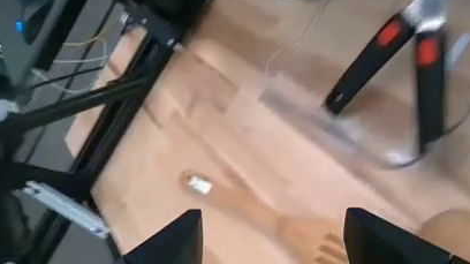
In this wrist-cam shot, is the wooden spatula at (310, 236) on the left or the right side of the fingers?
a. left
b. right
b

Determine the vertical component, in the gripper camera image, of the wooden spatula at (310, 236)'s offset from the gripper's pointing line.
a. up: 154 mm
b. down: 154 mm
b

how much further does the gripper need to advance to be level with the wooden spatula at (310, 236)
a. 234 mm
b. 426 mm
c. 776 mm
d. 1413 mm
a

